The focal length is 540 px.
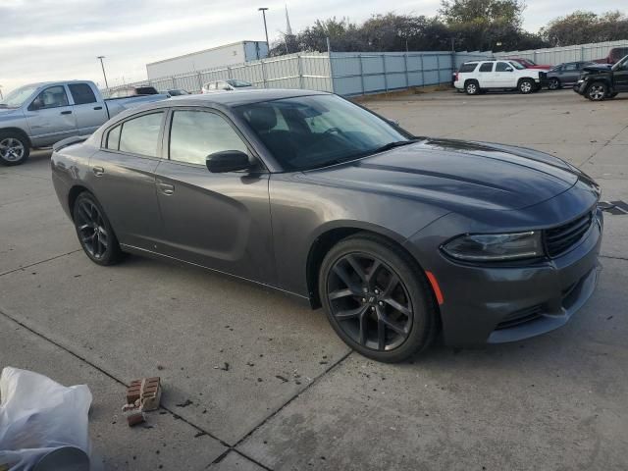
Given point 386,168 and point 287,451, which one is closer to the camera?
point 287,451

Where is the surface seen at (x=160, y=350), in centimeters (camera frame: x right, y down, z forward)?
(-98, 73, 346)

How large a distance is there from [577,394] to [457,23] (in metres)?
58.6

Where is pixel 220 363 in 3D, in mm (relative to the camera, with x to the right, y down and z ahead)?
(-561, 767, 3256)

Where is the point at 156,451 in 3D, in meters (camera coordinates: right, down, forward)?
(-0.74, 1.01, 2.55)

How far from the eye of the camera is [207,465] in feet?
7.98

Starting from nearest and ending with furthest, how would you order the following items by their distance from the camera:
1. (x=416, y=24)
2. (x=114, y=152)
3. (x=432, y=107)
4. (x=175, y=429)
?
(x=175, y=429) → (x=114, y=152) → (x=432, y=107) → (x=416, y=24)

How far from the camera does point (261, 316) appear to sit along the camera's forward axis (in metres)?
3.81

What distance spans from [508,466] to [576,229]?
4.40 feet

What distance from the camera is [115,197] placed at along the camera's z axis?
178 inches

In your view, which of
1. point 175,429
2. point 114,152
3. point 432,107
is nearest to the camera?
point 175,429

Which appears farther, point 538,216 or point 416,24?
point 416,24

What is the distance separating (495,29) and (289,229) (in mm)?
52045

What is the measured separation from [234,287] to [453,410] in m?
2.19

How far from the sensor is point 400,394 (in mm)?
2799

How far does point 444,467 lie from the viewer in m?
2.28

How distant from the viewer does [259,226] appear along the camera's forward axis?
3.43 m

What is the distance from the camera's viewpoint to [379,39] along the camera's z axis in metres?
44.0

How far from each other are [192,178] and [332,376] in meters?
1.70

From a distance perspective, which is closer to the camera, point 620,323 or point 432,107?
point 620,323

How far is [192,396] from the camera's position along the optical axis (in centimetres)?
295

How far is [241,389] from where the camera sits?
298 centimetres

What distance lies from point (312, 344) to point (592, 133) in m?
9.99
